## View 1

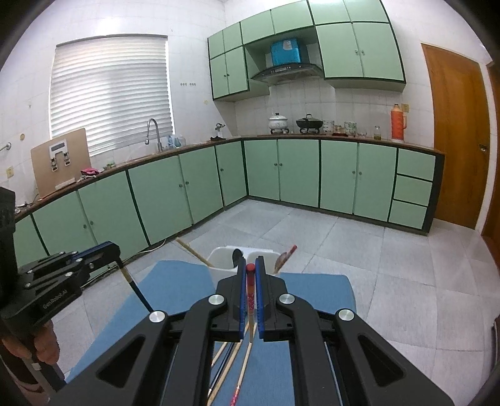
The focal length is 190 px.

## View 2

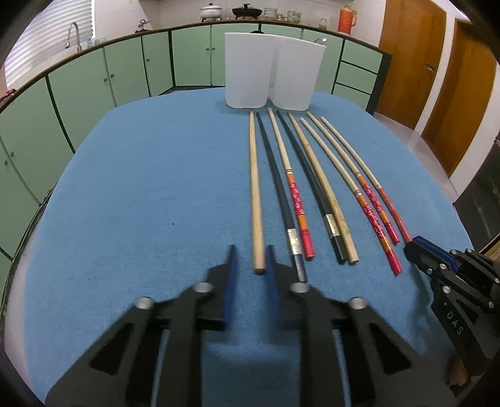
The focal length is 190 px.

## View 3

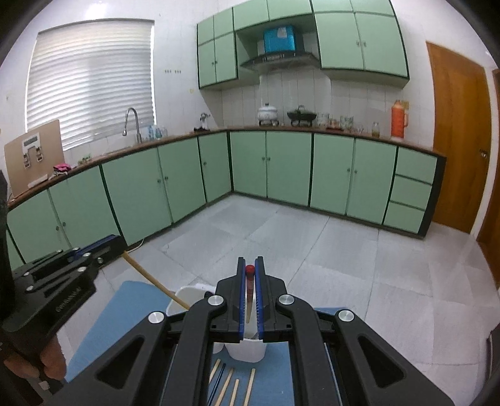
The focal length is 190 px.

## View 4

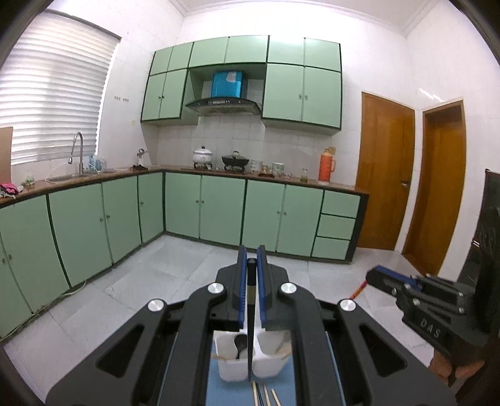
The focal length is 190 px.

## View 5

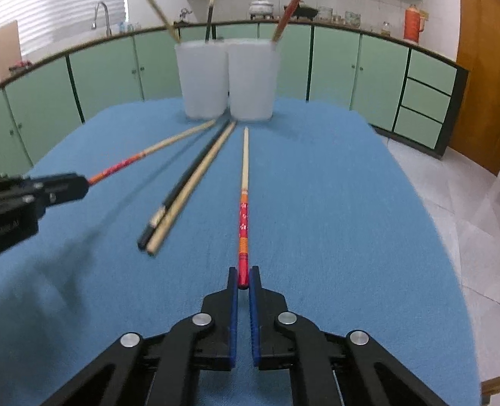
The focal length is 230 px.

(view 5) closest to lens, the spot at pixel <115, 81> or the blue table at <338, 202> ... the blue table at <338, 202>
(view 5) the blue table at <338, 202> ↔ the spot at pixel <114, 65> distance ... 1.6m
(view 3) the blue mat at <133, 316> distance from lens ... 0.3m
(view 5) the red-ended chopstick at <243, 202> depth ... 0.2m
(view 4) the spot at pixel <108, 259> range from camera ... 1.2m
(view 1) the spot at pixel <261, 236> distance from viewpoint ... 1.6m
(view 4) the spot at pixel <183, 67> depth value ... 1.7m
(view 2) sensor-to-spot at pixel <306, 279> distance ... 0.1m
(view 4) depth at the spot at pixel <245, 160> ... 2.0m
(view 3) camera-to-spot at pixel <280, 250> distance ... 1.3m
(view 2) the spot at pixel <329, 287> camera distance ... 0.1m
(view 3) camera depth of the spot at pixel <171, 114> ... 1.9m
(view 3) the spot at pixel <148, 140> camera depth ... 1.7m
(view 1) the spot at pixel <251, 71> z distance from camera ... 1.8m
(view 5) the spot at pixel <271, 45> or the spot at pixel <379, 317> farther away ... the spot at pixel <271, 45>
